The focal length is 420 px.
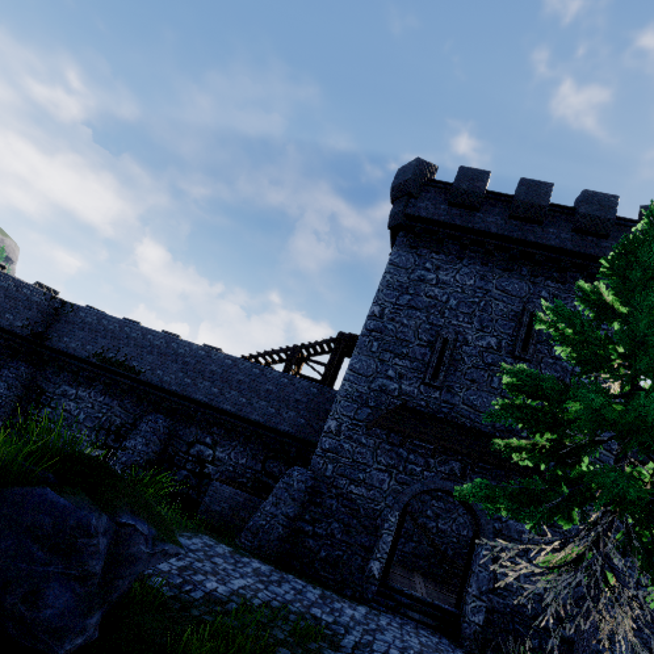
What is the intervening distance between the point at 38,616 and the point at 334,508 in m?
10.9

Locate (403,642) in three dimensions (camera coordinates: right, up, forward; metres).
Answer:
(1.85, -7.52, 9.54)

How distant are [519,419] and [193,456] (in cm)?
1621

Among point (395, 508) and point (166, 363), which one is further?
point (166, 363)

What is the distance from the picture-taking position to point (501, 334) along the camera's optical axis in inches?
618

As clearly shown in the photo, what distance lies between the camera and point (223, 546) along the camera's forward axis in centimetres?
1189

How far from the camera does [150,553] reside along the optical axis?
5738mm

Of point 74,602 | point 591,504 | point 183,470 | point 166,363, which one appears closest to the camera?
point 74,602

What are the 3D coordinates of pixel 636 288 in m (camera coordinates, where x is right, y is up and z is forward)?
(5.12, 0.63, 6.64)

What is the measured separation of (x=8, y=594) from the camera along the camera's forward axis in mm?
4179

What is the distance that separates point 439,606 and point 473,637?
4.49ft

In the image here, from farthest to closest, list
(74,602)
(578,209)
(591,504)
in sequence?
(578,209)
(591,504)
(74,602)

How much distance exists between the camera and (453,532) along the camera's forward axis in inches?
794

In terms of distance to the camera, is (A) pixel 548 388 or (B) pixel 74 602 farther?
(A) pixel 548 388

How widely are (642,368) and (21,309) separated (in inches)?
1041

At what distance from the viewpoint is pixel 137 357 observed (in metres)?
21.6

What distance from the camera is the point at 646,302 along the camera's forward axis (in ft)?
19.2

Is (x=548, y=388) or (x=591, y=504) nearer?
(x=548, y=388)

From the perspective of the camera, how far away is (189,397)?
20178 mm

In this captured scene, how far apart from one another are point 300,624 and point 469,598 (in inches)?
265

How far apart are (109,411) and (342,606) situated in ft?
50.8

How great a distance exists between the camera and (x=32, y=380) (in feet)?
74.2

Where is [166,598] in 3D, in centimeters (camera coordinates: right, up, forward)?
(-289, -493, 761)
